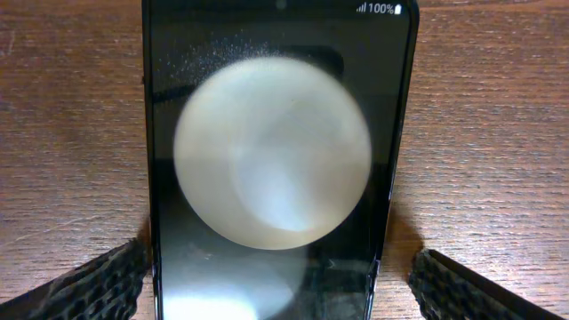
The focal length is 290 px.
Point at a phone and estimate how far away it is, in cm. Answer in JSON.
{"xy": [226, 278], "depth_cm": 9.7}
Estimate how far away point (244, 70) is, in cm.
8.2
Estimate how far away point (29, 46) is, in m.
0.084
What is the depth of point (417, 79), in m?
0.086
